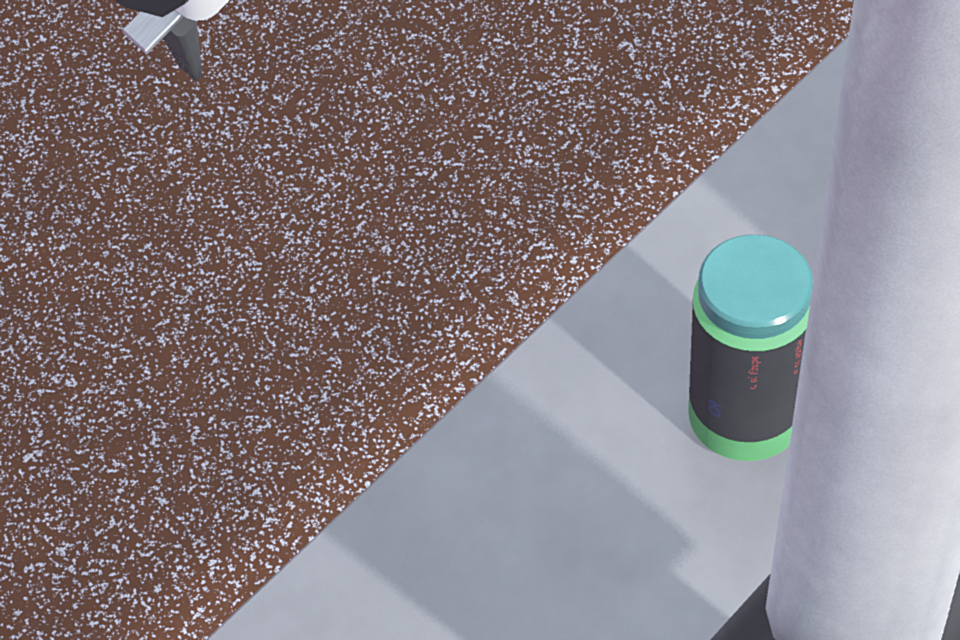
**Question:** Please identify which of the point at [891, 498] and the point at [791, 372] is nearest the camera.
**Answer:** the point at [891, 498]

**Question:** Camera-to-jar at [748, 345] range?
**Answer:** 4.7ft

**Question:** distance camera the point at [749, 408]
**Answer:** 4.9ft

